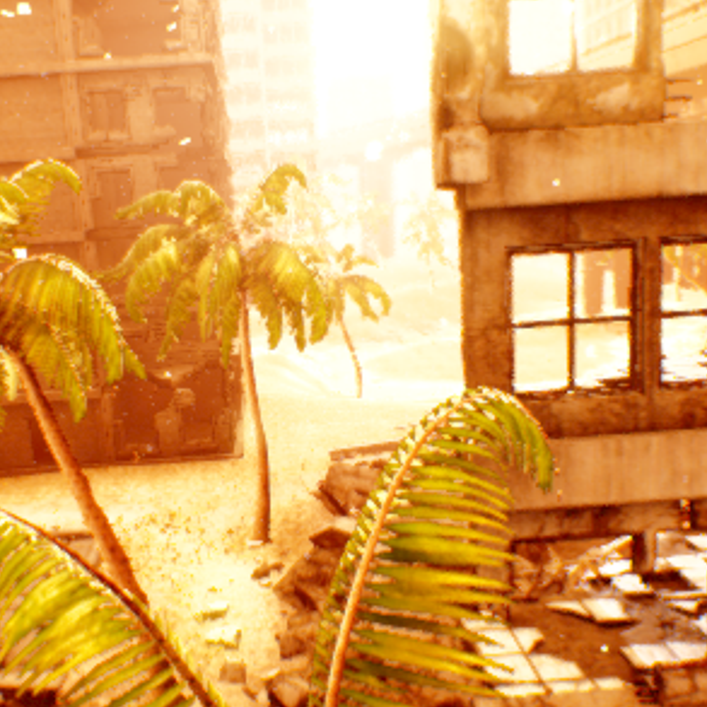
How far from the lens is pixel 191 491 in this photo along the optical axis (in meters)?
27.8

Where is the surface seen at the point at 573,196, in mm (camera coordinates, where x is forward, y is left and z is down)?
(7456, -2012, -1481)

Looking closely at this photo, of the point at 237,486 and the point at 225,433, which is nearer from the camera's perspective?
the point at 237,486

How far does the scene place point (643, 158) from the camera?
7476mm

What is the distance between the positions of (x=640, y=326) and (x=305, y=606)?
12.5m

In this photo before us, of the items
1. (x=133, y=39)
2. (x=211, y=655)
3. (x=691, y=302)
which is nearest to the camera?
(x=211, y=655)

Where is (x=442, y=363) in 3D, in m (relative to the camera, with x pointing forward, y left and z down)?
(58.90, -6.36, 0.64)

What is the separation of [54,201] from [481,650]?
2468 centimetres

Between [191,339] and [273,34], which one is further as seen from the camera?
[273,34]

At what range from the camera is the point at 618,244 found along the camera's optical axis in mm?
7793

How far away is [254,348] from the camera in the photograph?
179 ft

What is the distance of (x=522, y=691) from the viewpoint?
8956 mm

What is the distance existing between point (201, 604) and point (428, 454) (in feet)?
52.0

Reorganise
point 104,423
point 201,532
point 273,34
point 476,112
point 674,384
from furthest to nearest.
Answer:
point 273,34, point 104,423, point 201,532, point 674,384, point 476,112

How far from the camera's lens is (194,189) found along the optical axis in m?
21.0

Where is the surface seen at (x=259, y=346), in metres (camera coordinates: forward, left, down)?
(55.66, 7.07, -0.58)

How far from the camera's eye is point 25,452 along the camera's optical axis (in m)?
30.1

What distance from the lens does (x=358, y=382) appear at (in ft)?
138

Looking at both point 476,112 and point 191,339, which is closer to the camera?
point 476,112

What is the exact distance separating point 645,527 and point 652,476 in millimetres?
586

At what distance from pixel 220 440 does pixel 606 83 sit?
25.6 meters

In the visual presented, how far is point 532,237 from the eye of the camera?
7.61 m

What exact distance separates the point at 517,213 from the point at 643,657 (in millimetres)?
5593
